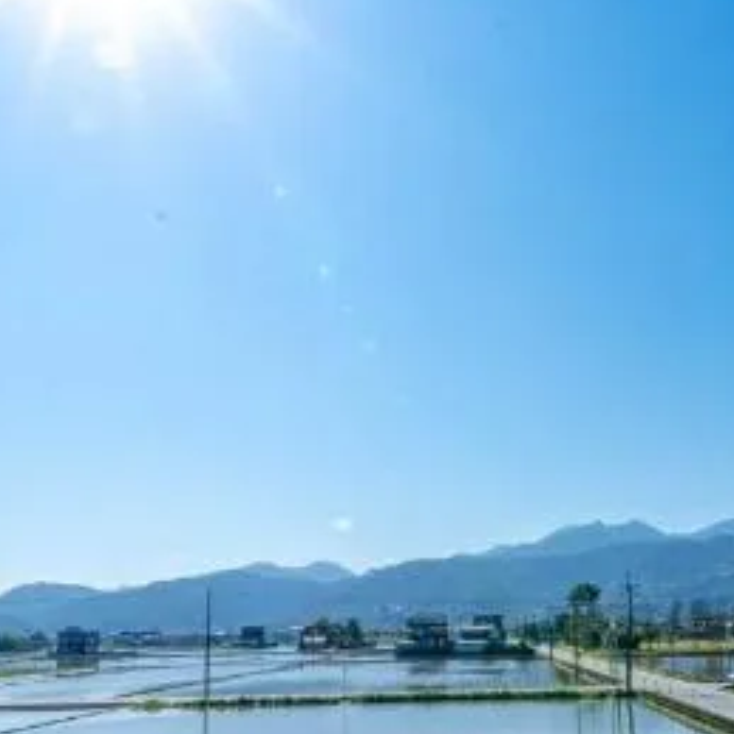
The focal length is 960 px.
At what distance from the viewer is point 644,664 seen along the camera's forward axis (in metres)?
62.8

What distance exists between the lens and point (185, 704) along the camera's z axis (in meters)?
43.7

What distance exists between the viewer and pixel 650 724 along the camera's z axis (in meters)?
33.4

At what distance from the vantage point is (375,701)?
42501mm

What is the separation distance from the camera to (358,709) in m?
40.3

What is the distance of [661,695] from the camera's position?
40216 millimetres

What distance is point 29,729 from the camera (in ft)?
122

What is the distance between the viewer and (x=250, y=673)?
72.9 meters

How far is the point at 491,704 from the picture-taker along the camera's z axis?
1613 inches
